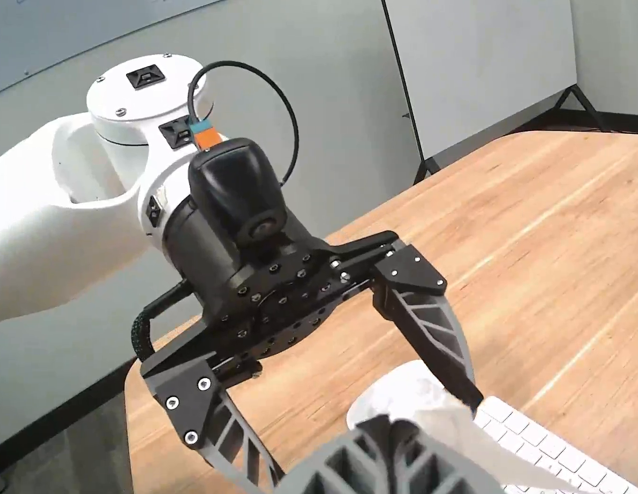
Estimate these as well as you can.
Looking at the spot at pixel [235, 457] and the spot at pixel [567, 95], what sits nearer the lens is the spot at pixel [235, 457].
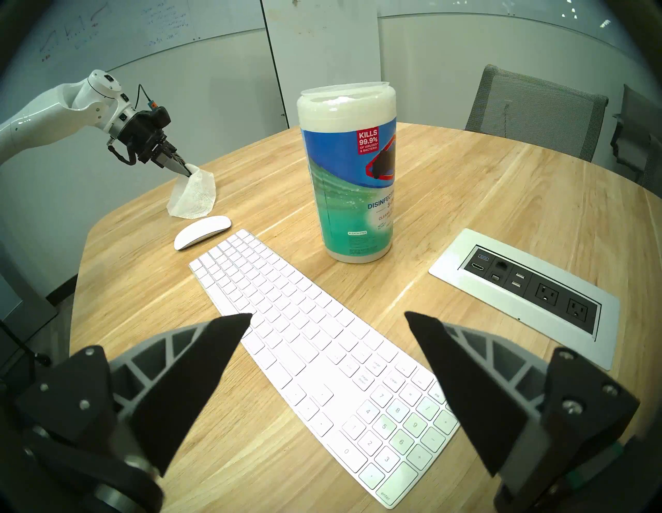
Looking at the spot at pixel [362, 287] and the spot at pixel [136, 97], what sits nearer the lens is the spot at pixel [362, 287].
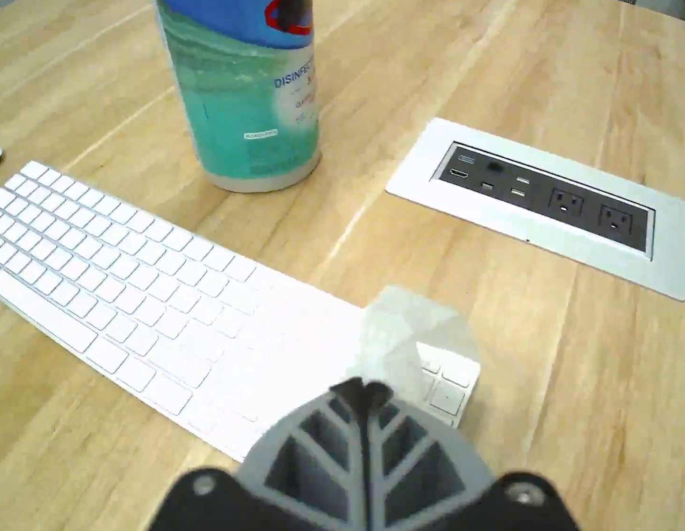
Looking at the spot at pixel [221, 230] and the spot at pixel [643, 29], what sits nearer the lens is the spot at pixel [221, 230].
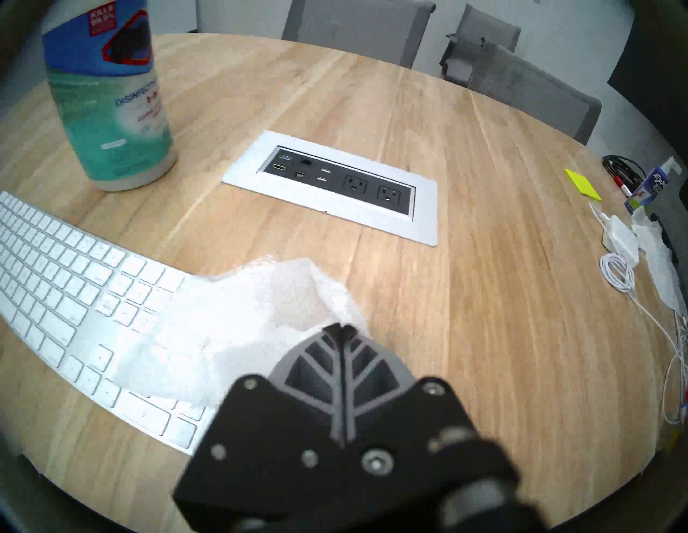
Looking at the spot at pixel [487, 150] and the spot at pixel [454, 104], what sits nearer the lens is the spot at pixel [487, 150].
